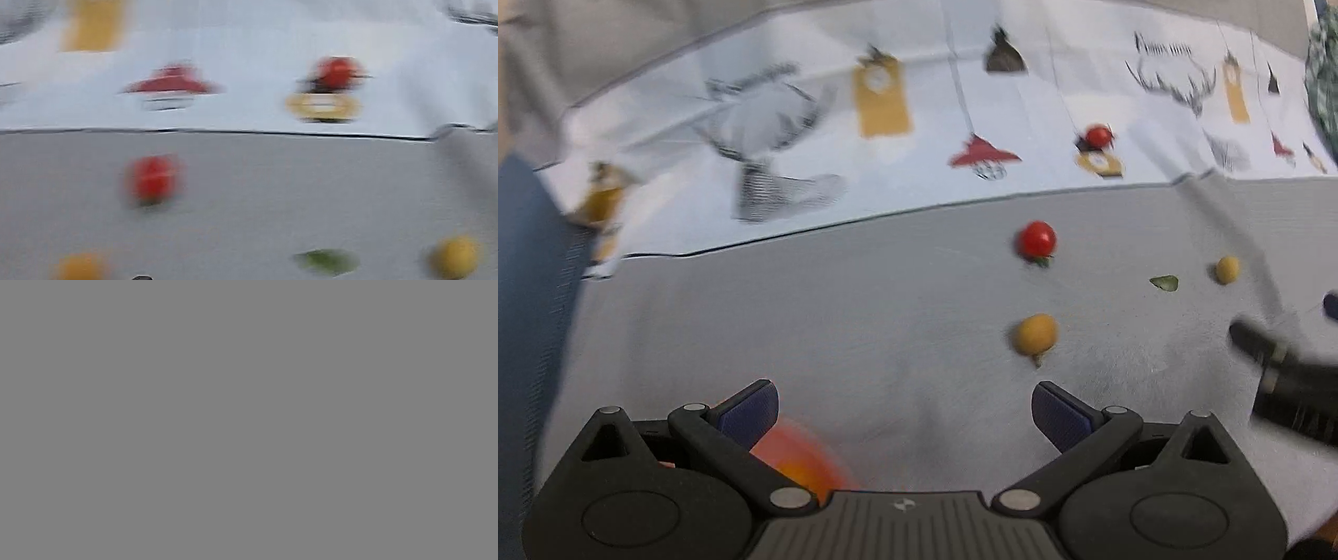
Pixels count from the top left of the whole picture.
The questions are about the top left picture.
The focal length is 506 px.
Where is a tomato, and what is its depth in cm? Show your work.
Position in the image: (155, 179)
Edge pixels: (154, 156), (154, 206)
Apparent span = 206 - 156 = 50 px
Actual span ≈ 3.5 cm
Depth = focal length * actual span / apparent span = 506 * 3.5 / 50 = 35.4 cm
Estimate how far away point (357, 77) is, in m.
0.467
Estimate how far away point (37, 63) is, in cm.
45.1
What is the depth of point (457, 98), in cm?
44.7
